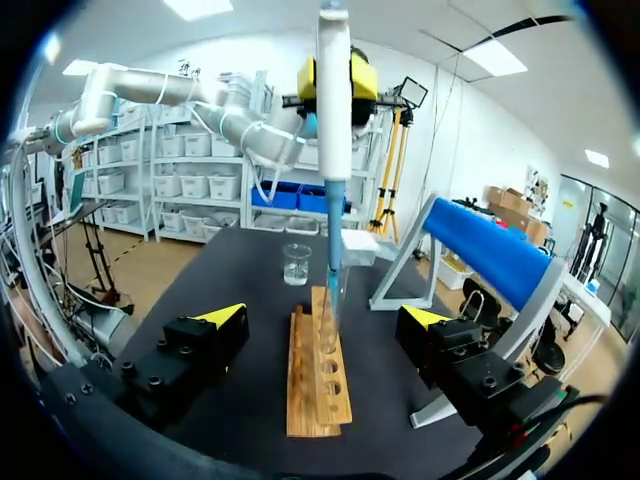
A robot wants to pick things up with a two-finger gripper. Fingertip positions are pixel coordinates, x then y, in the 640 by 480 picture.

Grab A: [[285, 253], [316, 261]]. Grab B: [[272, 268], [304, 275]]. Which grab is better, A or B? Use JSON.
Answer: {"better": "A", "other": "slips"}

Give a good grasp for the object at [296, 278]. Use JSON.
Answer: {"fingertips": [[278, 259], [313, 263]]}

